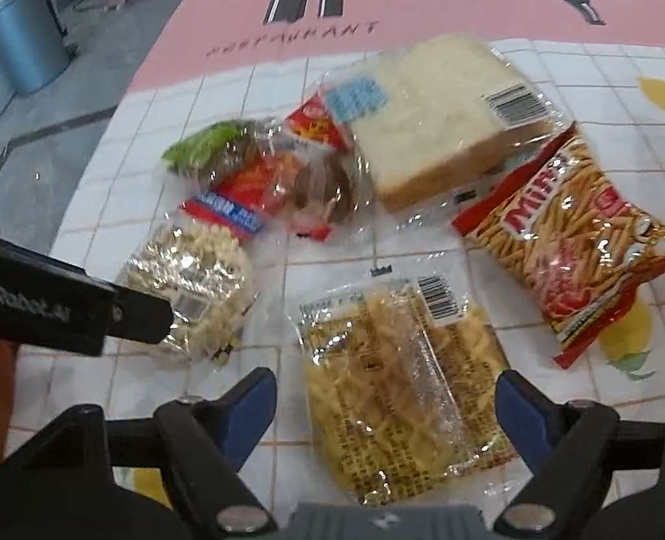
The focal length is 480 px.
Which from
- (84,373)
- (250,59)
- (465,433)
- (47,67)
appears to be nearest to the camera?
(465,433)

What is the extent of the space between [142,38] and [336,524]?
1.780 m

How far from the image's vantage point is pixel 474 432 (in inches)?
6.72

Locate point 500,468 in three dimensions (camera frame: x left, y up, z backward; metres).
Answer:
(-0.069, -0.084, -0.184)

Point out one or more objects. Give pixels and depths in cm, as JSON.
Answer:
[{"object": "red stick-snack bag", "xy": [576, 246], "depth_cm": 19.5}, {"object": "square yellow noodle pack", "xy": [401, 396], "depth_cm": 18.2}, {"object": "blue bin", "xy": [22, 32], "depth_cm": 128.3}]

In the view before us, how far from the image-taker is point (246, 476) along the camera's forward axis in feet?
0.663

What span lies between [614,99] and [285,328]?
0.949 ft

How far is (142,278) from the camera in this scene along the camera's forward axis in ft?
0.790

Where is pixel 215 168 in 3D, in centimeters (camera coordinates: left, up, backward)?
(7.3, 6.1, -28.9)

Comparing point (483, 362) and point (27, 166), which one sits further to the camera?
point (27, 166)

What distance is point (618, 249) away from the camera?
0.591ft

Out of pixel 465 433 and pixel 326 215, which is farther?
pixel 326 215

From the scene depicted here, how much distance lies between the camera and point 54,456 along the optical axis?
7.3cm

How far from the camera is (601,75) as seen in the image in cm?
32.5

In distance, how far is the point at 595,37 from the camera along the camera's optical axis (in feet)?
1.184

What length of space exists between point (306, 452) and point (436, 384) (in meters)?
0.067

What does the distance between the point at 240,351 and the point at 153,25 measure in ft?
5.591

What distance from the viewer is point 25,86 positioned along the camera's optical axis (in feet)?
4.676
